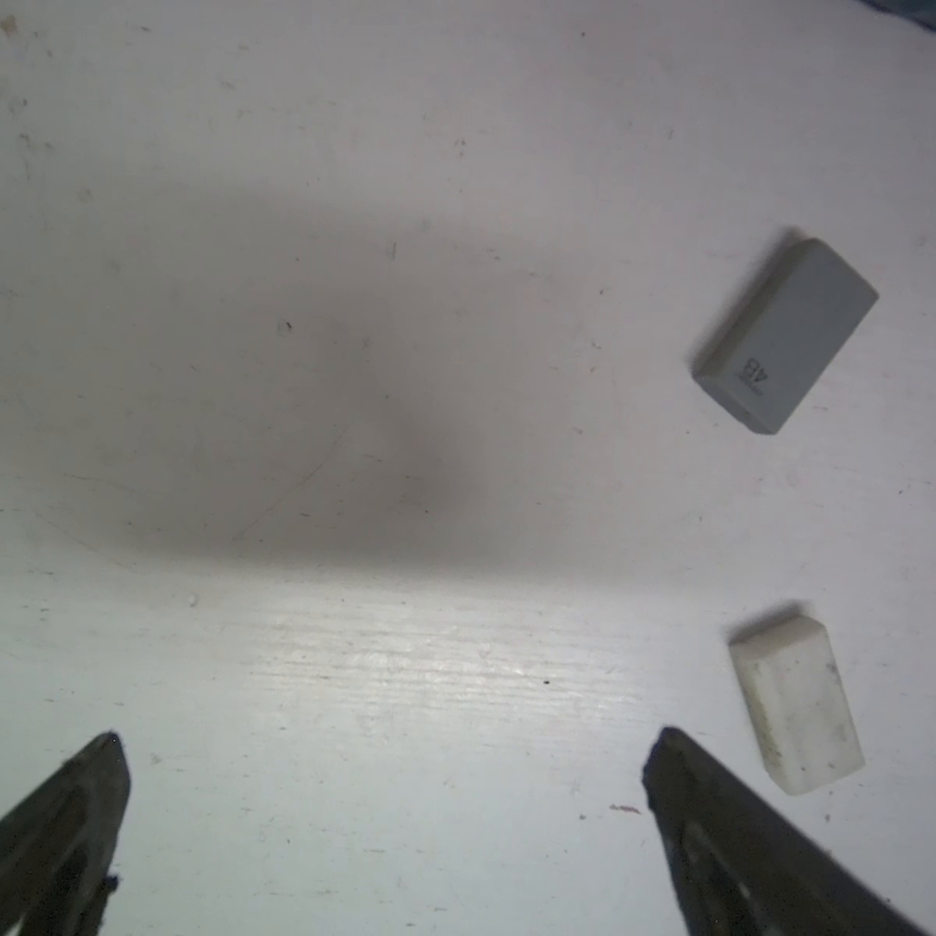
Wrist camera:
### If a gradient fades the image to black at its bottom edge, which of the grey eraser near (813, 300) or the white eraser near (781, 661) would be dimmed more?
The white eraser.

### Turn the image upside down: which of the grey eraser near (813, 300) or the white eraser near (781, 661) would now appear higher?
The white eraser.

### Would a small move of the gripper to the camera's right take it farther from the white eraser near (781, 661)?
No.

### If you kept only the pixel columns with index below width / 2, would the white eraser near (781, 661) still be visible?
No.

